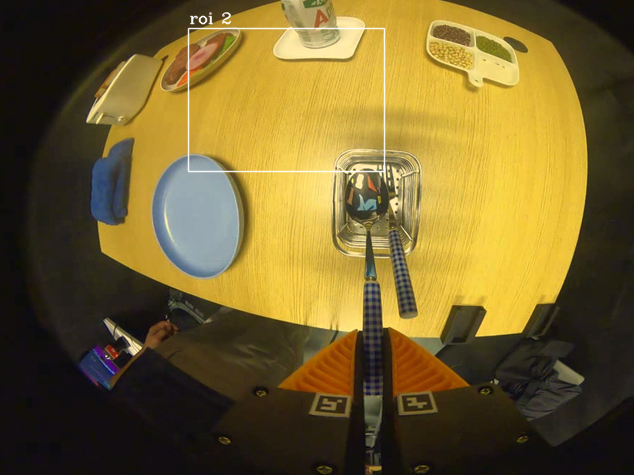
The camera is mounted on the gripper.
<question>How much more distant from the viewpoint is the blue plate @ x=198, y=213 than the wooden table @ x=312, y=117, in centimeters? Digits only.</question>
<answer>6.8</answer>
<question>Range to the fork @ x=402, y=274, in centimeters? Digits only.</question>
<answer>17.3</answer>
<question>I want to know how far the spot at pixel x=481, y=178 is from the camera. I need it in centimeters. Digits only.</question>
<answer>24.8</answer>
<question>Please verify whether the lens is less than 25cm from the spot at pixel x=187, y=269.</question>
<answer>No</answer>
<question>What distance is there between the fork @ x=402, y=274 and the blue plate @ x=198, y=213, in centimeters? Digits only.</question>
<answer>33.4</answer>
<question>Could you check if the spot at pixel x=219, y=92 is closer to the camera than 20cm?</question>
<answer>No</answer>
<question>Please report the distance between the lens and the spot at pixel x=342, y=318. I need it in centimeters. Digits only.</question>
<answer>34.9</answer>
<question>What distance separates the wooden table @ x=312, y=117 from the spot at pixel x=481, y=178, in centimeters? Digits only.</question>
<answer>25.2</answer>
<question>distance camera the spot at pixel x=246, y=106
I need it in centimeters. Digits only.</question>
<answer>30.7</answer>
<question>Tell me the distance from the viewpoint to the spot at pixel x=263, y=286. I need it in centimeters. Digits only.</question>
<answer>36.4</answer>
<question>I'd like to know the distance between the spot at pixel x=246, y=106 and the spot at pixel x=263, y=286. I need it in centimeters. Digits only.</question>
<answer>32.8</answer>
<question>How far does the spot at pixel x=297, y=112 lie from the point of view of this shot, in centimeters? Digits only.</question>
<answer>29.2</answer>
